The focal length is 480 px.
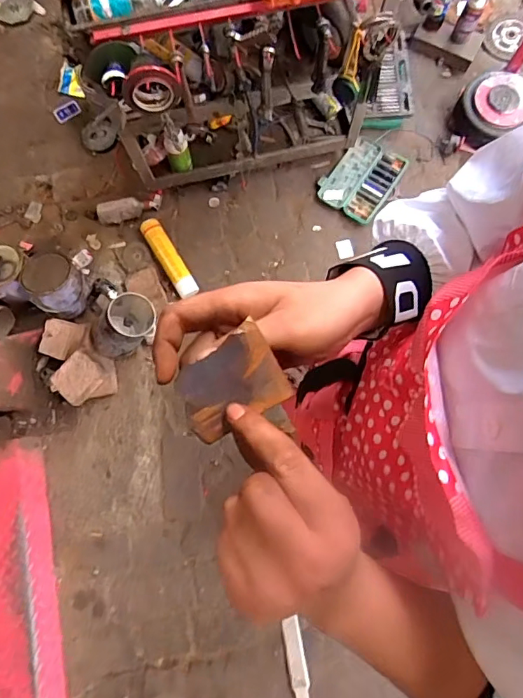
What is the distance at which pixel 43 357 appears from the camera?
4.788 ft

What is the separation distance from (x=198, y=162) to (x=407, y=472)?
1348 mm

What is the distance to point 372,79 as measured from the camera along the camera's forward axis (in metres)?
1.07

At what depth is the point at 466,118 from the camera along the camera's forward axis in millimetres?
1605

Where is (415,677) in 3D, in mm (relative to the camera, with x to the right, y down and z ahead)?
(99, 209, 324)

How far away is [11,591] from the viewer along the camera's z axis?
4.628 feet

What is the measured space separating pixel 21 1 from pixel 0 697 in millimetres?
2236

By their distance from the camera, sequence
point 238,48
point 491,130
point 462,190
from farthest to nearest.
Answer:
point 491,130, point 238,48, point 462,190

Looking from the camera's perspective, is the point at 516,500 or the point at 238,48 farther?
the point at 238,48

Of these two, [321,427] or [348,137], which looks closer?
[321,427]

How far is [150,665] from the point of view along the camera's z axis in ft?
4.68

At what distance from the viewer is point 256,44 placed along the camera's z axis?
2.935ft

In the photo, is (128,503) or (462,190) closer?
(462,190)

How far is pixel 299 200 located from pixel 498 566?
5.074 feet

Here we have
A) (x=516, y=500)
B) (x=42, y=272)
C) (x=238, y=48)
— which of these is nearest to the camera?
(x=516, y=500)

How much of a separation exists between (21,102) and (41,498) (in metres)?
1.35

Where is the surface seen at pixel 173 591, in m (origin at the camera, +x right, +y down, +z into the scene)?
(-0.256, 0.698, 1.444)

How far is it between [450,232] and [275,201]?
1.32 meters

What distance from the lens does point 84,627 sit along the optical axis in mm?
1429

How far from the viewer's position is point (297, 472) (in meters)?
0.24

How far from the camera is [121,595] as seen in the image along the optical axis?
1446 millimetres

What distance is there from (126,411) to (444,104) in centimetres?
157.7

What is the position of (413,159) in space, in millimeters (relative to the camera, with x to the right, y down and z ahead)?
(524, -652, 1604)
